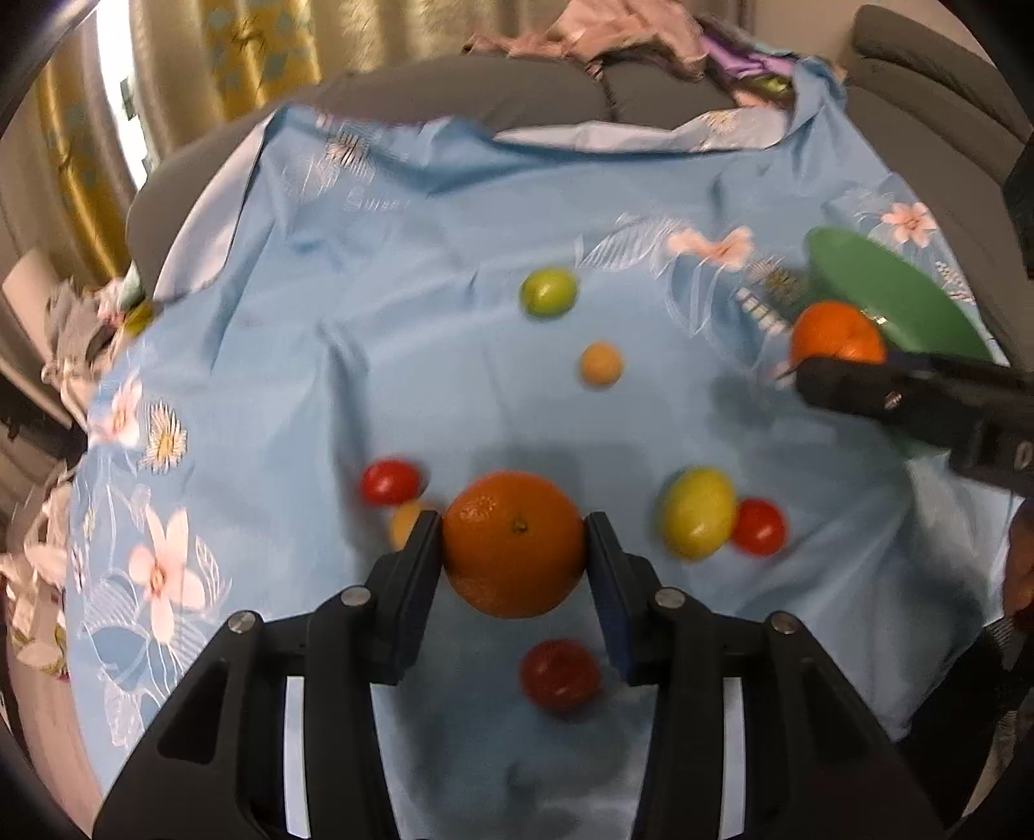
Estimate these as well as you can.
Between the small tan fruit at pixel x=601, y=365 and the blue flowered cloth at pixel x=324, y=388, what's the distance, in cm?
Answer:
about 15.9 cm
Estimate the green fruit at pixel x=549, y=293's real width, not how big it looks in the image. Answer in cm.
Answer:
about 4.1 cm
I'm curious how wide the small tan fruit at pixel x=601, y=365 is. Answer in cm.
Answer:
about 2.7 cm
Estimate the distance between the camera and the green fruit at pixel x=549, y=293. Answer in cm.
Answer:
about 25.5 cm
Estimate the camera's range to the blue flowered cloth at pixel x=324, y=388. Answer in cm.
Answer:
about 20.6 cm
Please compute the straight-line distance between the yellow-green fruit at pixel x=698, y=512 and the red tomato at pixel x=559, y=673. Answer in cm.
Answer:
about 8.5 cm
